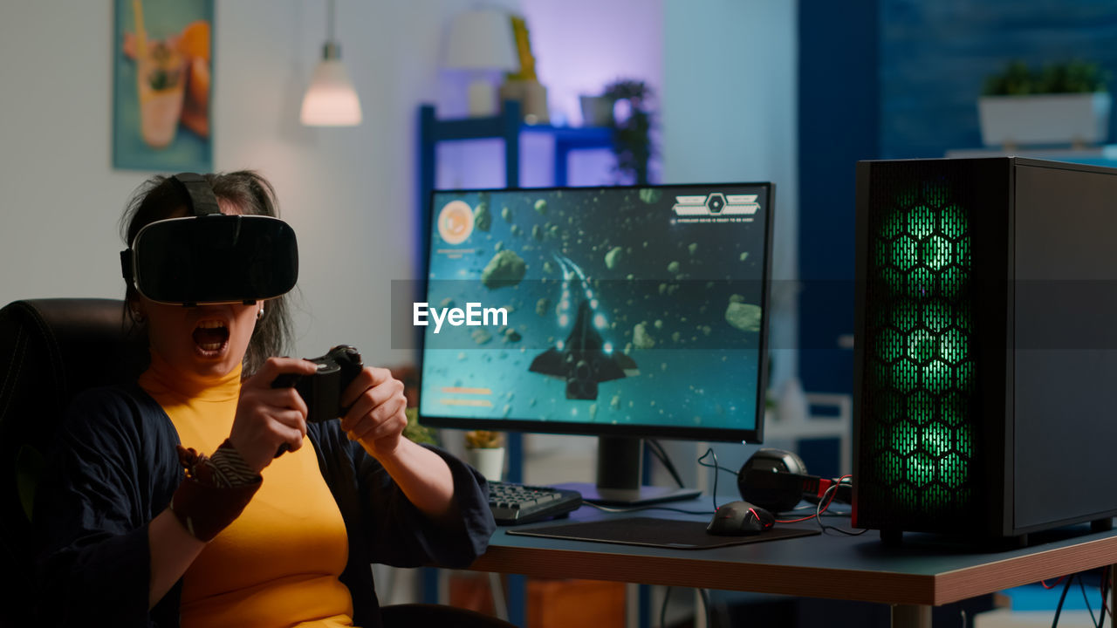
Which object lies further away from the lens, the vr headset near [210, 255] or the computer monitor near [598, 317]?
computer monitor
At what distance from the camera does the spot at [874, 488] appear? (in m) Just the number.
2.3
How far does the spot at [944, 120] lie from the point of view of this shot? (in m) Just the number.
5.4
Okay, the white plant pot near [1045, 119] versus the headphone near [784, 481]: which one's closer to the camera?
headphone
What's the distance from my viewpoint to the monitor stand near [625, 477]? (in m) Just the number.
2.7
Can you tell how far the spot at [256, 401] is from the camera? (in m) Just the number.
2.0
